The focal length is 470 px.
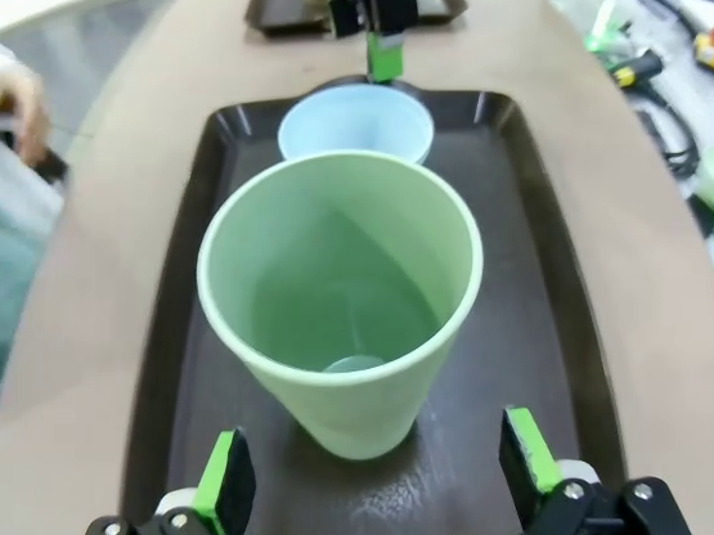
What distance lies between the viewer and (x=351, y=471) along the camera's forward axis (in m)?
0.25

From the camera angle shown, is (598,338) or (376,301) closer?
(376,301)

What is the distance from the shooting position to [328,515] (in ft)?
0.78

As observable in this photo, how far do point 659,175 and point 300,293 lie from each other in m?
0.37

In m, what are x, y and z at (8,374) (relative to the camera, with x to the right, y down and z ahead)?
(-0.278, 0.087, 0.293)

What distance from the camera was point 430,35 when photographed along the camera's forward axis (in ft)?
1.71

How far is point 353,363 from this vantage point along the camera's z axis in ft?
0.91

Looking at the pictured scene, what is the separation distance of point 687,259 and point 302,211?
33.5 centimetres

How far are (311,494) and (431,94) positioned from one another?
345mm

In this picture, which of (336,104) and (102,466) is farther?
(336,104)

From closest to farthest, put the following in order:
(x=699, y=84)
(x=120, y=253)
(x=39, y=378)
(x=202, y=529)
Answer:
1. (x=202, y=529)
2. (x=39, y=378)
3. (x=120, y=253)
4. (x=699, y=84)

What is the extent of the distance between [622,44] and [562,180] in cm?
60.3

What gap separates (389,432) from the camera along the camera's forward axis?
0.606ft

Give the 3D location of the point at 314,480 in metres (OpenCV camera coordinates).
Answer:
(-0.024, 0.122, 0.249)

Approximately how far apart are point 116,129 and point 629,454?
0.56 meters

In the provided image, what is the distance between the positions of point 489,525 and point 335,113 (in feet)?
1.02

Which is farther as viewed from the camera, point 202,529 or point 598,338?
point 598,338

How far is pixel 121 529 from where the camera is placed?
0.265 ft

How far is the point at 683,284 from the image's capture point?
1.028 ft

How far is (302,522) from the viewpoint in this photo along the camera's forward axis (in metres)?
0.23

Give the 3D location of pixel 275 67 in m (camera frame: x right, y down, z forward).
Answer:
(-0.091, -0.228, 0.495)

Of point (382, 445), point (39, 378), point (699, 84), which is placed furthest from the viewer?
point (699, 84)

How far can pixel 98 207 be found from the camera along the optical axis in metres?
0.39
